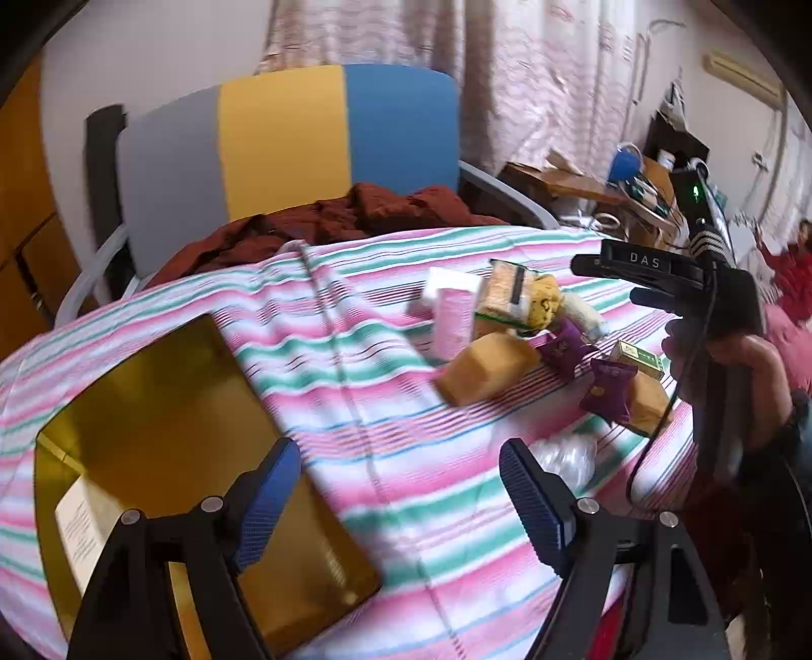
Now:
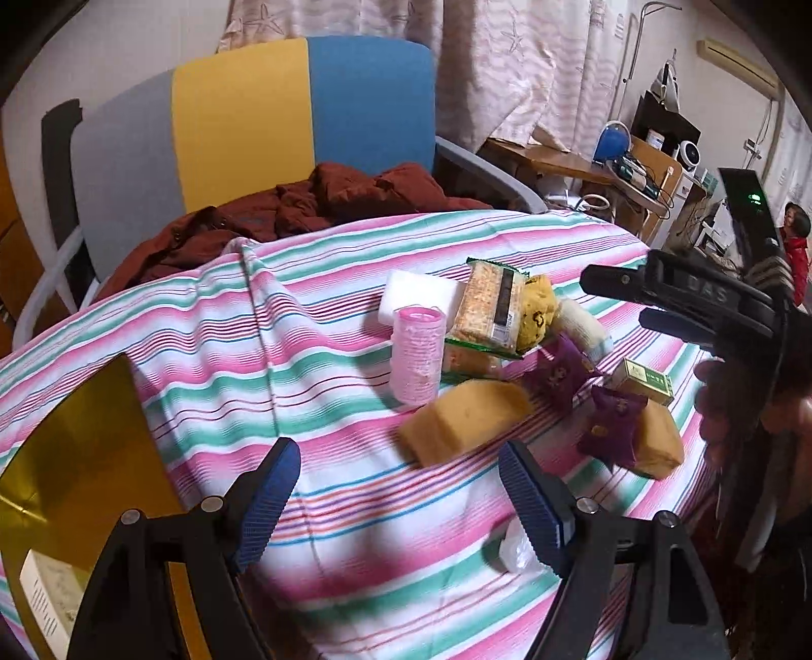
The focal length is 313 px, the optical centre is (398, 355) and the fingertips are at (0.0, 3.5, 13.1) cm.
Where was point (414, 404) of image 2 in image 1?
[451, 358]
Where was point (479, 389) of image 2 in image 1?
[500, 340]
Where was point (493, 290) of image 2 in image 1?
[509, 281]
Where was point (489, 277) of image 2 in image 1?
[506, 272]
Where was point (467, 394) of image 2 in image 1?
[491, 342]
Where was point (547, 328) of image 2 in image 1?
[553, 315]
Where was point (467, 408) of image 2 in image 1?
[492, 353]
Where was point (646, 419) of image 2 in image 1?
[637, 382]
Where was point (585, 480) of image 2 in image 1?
[587, 431]
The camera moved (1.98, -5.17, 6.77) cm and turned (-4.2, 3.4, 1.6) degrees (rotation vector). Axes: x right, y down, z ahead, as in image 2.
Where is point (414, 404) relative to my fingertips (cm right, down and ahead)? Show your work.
In image 1: (451, 358)
Lens distortion: small
Corrected for the turn = (451, 358) rotated by (4.2, -3.4, -1.6) degrees = (432, 334)
Disparity in y = 334 - 404 = -70 px
Pixels from centre = 334 - 355 = -21 px
Depth = (focal length · move down - pixels from centre · move ahead) / disparity = (313 · (-5.17) - (-21) · 6.77) / (-70) = (-1618.21 - (-142.17)) / (-70) = -1476.04 / (-70) = 21.1 cm
Right of the camera = (x - centre x) · depth / focal length = (414 - 398) · 21.1 / 313 = 1.1 cm
Down from the camera = (y - centre y) · depth / focal length = (404 - 355) · 21.1 / 313 = 3.3 cm
From the fingertips = (right, down, depth) - fingertips = (1.1, 3.3, 21.1) - (0.0, 3.5, 13.1) = (1.1, -0.2, 8.0) cm
Between the fingers? no
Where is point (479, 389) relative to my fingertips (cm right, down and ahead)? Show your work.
In image 1: (500, 340)
Lens distortion: small
Corrected for the turn = (500, 340) rotated by (4.2, -3.4, -1.6) degrees = (480, 315)
Disparity in y = 315 - 389 = -74 px
Pixels from centre = 315 - 355 = -40 px
Depth = (focal length · move down - pixels from centre · move ahead) / disparity = (313 · (-5.17) - (-40) · 6.77) / (-74) = (-1618.21 - (-270.8)) / (-74) = -1347.41 / (-74) = 18.2 cm
Right of the camera = (x - centre x) · depth / focal length = (479 - 398) · 18.2 / 313 = 4.7 cm
Down from the camera = (y - centre y) · depth / focal length = (389 - 355) · 18.2 / 313 = 2.0 cm
From the fingertips = (right, down, depth) - fingertips = (4.7, 2.0, 18.2) - (0.0, 3.5, 13.1) = (4.7, -1.5, 5.1) cm
Between the fingers? no
